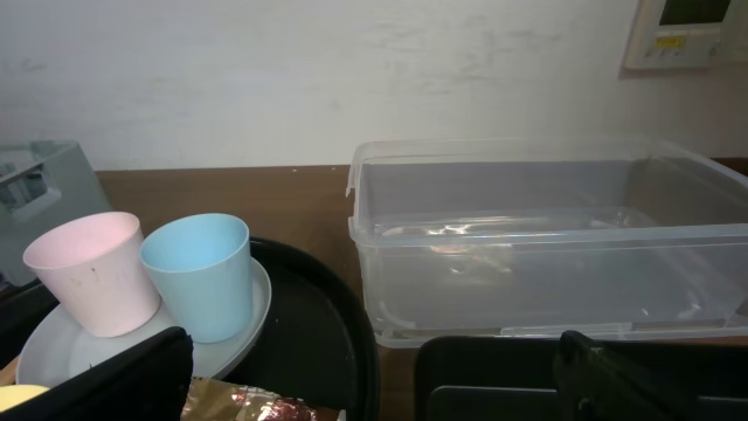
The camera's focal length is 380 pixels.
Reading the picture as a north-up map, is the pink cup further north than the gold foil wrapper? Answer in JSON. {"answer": "yes"}
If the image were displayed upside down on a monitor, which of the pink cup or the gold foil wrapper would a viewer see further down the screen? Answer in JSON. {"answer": "the pink cup"}
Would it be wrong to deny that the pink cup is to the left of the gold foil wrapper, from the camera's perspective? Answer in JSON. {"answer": "yes"}
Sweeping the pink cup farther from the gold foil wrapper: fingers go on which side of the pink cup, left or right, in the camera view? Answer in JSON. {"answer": "right"}
